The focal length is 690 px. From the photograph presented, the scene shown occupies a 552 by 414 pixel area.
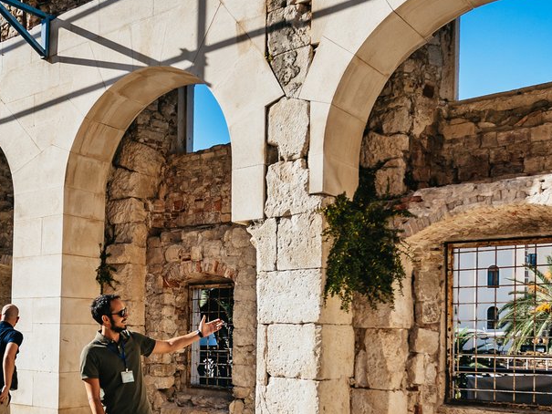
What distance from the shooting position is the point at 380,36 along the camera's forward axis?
5472 mm

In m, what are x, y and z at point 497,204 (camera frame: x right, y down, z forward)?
(1.56, 0.01, 5.41)

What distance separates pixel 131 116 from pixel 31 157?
3.88ft

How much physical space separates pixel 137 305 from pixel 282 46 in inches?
136

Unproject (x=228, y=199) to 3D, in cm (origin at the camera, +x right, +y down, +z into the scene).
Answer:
(-54, -8, 762)

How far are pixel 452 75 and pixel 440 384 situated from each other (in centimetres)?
282

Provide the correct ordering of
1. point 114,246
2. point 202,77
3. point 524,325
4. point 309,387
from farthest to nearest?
point 524,325
point 114,246
point 202,77
point 309,387

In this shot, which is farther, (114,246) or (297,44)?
(114,246)

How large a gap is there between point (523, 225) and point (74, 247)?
4139mm

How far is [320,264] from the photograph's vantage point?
5.34 meters

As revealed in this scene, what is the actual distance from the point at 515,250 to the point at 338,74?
2.38 m

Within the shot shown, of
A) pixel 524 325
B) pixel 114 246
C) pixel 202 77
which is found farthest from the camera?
pixel 524 325

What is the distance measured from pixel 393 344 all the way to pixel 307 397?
0.89 meters

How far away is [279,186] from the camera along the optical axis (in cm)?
561

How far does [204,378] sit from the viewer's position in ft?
25.7

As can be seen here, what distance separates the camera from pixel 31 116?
7.24 metres

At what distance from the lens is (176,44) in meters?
6.31

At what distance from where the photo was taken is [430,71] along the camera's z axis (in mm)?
6499

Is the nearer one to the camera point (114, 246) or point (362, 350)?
point (362, 350)

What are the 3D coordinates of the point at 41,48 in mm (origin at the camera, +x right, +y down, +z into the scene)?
(-2471, -1677, 7093)

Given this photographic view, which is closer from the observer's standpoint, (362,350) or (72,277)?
(362,350)

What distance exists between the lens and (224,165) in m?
7.80

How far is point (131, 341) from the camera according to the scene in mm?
4272
